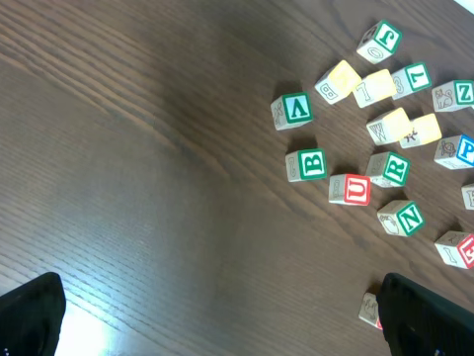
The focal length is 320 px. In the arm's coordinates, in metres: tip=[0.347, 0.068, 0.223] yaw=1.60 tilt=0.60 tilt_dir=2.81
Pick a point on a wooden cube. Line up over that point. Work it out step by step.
Wooden cube: pixel (401, 219)
Going straight down, the gripper lands at: (162, 234)
Offset right in the image ≈ 0.251 m
Offset up in the image ≈ 0.016 m
Image right, in the arm's axes = (cos(yaw), sin(yaw)) = (cos(1.60), sin(1.60)) = (-0.029, 1.000)
Image up, in the arm's axes = (-sin(yaw), cos(yaw)) = (-1.000, -0.029)
Move = offset right × image right + offset up × image up = 0.251 × (-0.029, 1.000) + 0.016 × (-1.000, -0.029) = (-0.023, 0.251) m
Goal = tip + move = (0.347, 0.068) + (-0.023, 0.251) = (0.324, 0.319) m
Length of the move = √((-0.023)² + 0.251²) = 0.252 m
Lined up before moving (within 0.02 m)? 0.252 ≥ 0.02, so no
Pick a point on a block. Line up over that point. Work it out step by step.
Block: pixel (340, 80)
Going straight down, the gripper lands at: (162, 234)
Offset right in the image ≈ 0.179 m
Offset up in the image ≈ 0.161 m
Image right, in the arm's axes = (cos(yaw), sin(yaw)) = (cos(1.60), sin(1.60)) = (-0.029, 1.000)
Image up, in the arm's axes = (-sin(yaw), cos(yaw)) = (-1.000, -0.029)
Move = offset right × image right + offset up × image up = 0.179 × (-0.029, 1.000) + 0.161 × (-1.000, -0.029) = (-0.166, 0.174) m
Goal = tip + move = (0.347, 0.068) + (-0.166, 0.174) = (0.181, 0.242) m
Length of the move = √((-0.166)² + 0.174²) = 0.240 m
Lined up before moving (within 0.02 m)? 0.240 ≥ 0.02, so no
